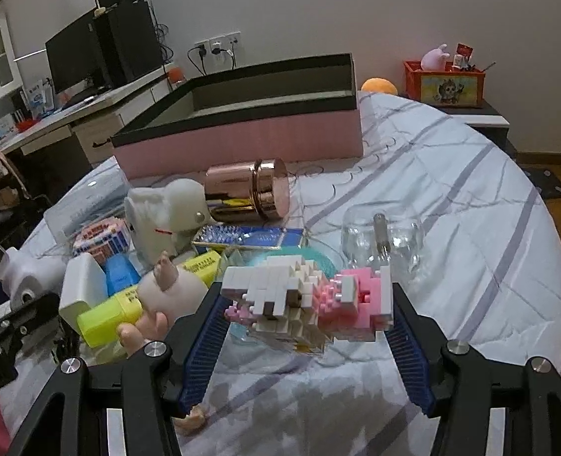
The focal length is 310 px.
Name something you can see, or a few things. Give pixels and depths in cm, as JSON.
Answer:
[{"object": "brick toy", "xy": [310, 299], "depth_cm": 8.9}]

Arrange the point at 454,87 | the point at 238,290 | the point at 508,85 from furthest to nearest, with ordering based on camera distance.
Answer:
the point at 508,85 → the point at 454,87 → the point at 238,290

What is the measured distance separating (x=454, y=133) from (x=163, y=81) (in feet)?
4.472

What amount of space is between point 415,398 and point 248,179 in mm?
169

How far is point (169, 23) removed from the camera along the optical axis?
119.9cm

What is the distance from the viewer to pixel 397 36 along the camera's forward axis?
1.076 metres

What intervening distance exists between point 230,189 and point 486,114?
1.194 m

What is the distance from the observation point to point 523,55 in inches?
37.00

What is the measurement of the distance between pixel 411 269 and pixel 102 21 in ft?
4.708

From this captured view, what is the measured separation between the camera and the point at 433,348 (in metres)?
0.071

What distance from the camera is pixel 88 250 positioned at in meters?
0.206

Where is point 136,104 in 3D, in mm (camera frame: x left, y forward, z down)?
(604, 1096, -497)

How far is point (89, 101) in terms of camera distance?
3.477 ft

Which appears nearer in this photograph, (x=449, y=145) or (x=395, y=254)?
(x=395, y=254)

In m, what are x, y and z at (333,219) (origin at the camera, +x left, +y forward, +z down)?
(-0.036, 0.208, -0.006)

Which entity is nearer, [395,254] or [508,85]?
[395,254]

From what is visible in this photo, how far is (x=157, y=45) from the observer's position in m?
1.213

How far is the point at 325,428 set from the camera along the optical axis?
0.107 m
